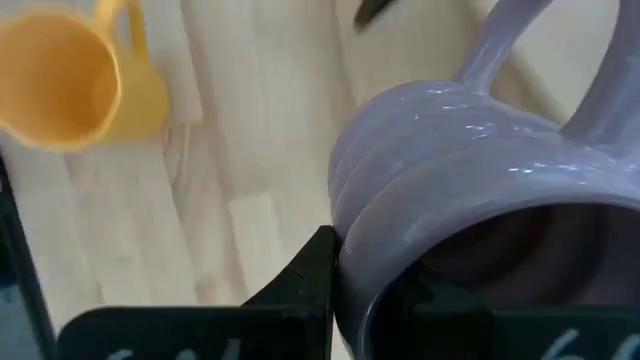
The distance from the camera to pixel (197, 114) is 12 inches.
The distance from the camera to the handle @ (493, 48) is 5 inches.
The distance from the camera to pixel (595, 147) is 3 inches.
The distance from the camera to pixel (558, 302) is 5 inches.
